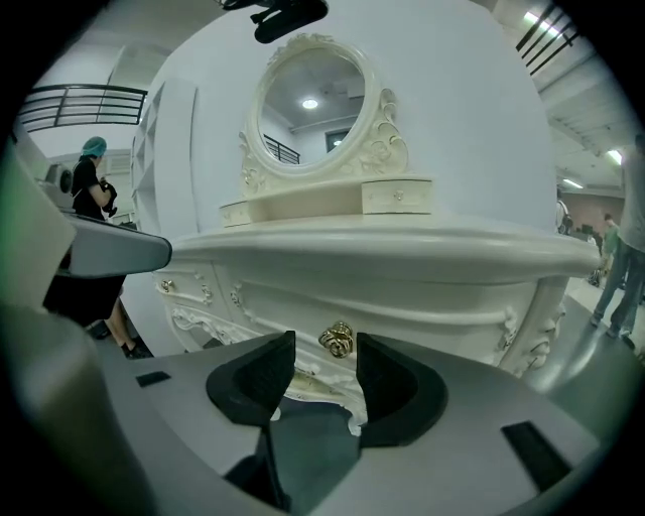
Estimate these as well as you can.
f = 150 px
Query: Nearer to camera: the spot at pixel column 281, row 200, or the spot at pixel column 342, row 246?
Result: the spot at pixel column 342, row 246
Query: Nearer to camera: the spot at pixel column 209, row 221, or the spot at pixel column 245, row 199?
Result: the spot at pixel column 245, row 199
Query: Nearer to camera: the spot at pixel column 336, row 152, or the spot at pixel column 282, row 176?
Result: the spot at pixel column 336, row 152
